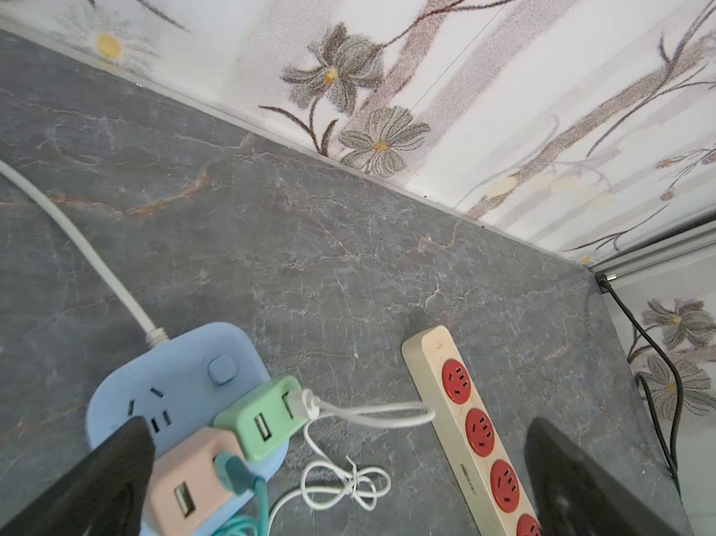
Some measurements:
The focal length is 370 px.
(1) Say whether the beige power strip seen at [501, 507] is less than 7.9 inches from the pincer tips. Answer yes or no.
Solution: No.
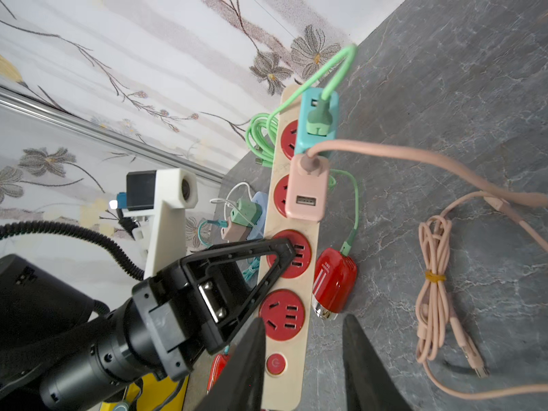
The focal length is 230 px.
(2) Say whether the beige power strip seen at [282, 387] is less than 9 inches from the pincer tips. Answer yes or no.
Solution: Yes.
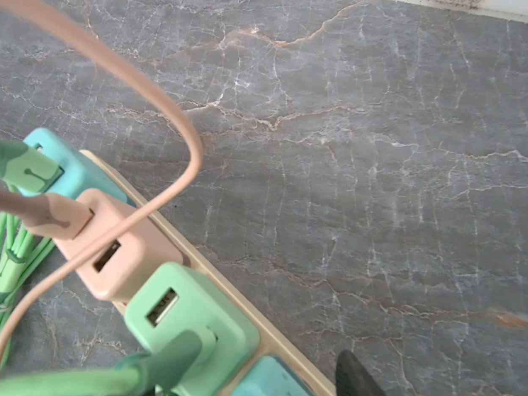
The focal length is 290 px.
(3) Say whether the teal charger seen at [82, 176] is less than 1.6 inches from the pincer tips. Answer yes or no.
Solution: No.
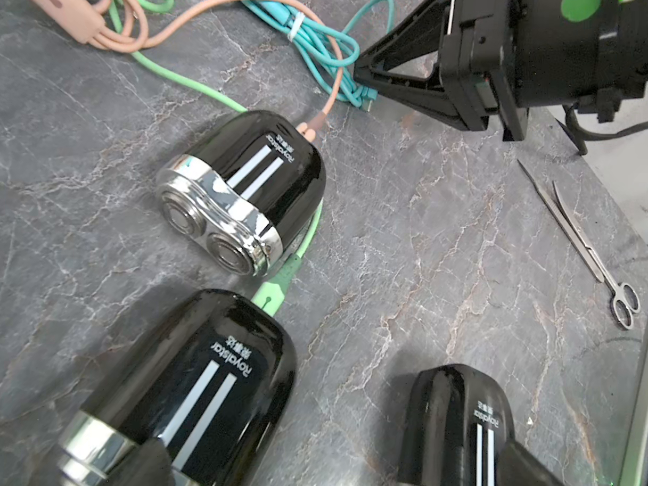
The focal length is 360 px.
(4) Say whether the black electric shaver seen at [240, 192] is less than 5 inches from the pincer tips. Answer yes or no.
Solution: Yes.
